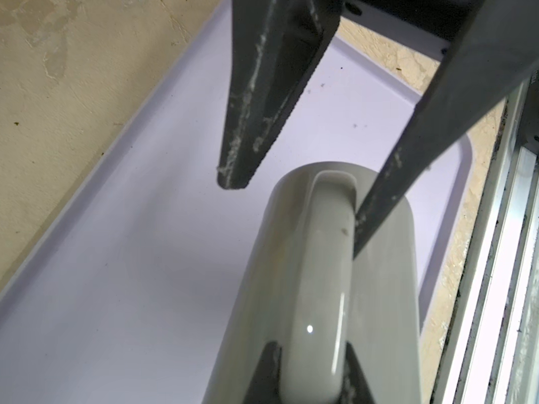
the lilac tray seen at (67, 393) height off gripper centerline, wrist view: 4.6 inches down.
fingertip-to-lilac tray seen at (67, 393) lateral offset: 5.9 inches left.
